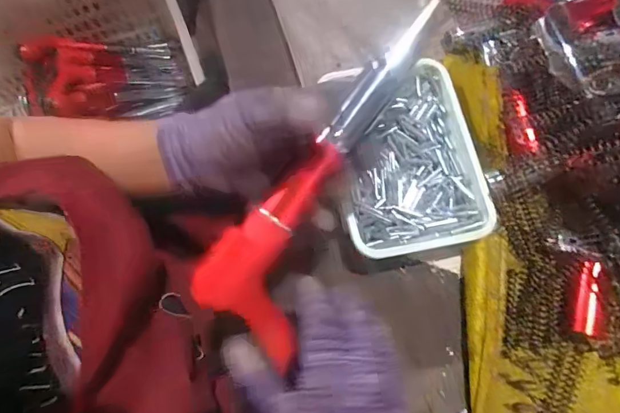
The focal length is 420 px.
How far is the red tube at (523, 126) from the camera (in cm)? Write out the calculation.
Edges: (512, 89), (526, 154)
True size ≈ 5.8 cm
Size in the image = sqrt((526 - 512)^2 + (154 - 89)^2) = 66 px
Depth = focal length * true size / size in the image = 420 * 5.8 / 66 = 36.9 cm
